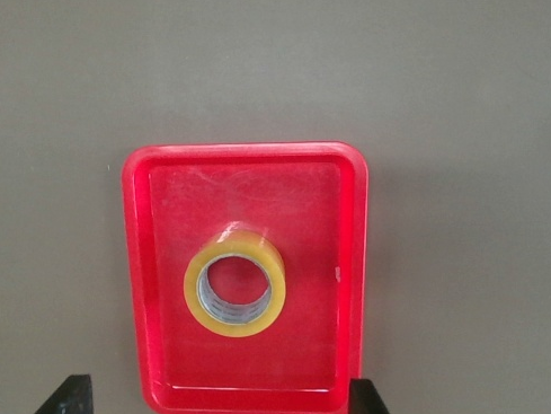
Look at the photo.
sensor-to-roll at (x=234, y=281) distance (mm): 518
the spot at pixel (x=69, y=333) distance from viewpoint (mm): 537
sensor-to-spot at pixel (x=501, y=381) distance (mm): 535
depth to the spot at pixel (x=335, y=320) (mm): 523
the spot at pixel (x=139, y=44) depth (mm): 473
